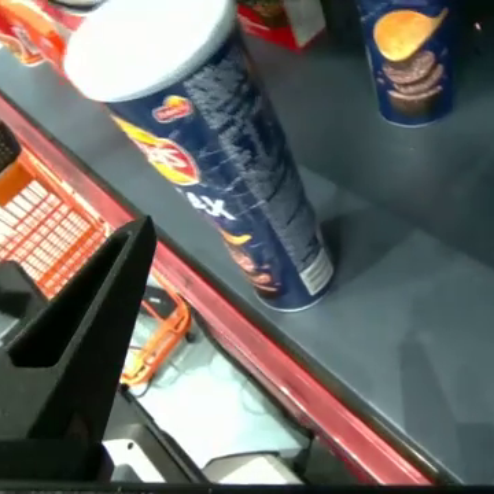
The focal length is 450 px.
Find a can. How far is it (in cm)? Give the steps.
Position in the image: (408, 32)
Opposite edges: (369, 63), (452, 63)
Span in pixels = 452 - 369 = 83 px
Real span ≈ 6.1 cm
Depth = focal length · real span / span in pixels = 450 · 6.1 / 83 = 33.1 cm
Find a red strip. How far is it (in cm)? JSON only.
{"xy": [317, 409], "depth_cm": 30.0}
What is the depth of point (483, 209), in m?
0.32
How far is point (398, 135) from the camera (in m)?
0.38
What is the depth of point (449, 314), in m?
0.29
